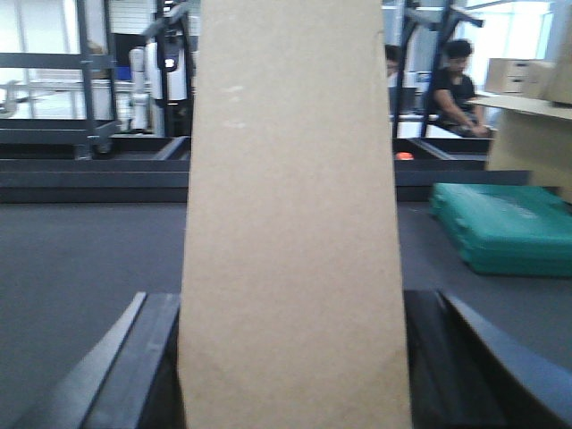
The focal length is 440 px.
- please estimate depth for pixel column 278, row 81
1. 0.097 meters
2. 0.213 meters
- 1. 0.097 meters
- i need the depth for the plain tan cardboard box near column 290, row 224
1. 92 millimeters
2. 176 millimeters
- 1. 92 millimeters
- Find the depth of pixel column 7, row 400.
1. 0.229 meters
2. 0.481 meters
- 2. 0.481 meters
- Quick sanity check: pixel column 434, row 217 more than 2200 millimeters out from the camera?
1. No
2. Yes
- 1. No
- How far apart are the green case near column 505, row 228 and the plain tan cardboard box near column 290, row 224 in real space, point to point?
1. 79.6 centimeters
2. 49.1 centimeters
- 1. 79.6 centimeters
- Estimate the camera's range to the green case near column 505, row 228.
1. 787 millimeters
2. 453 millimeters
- 1. 787 millimeters
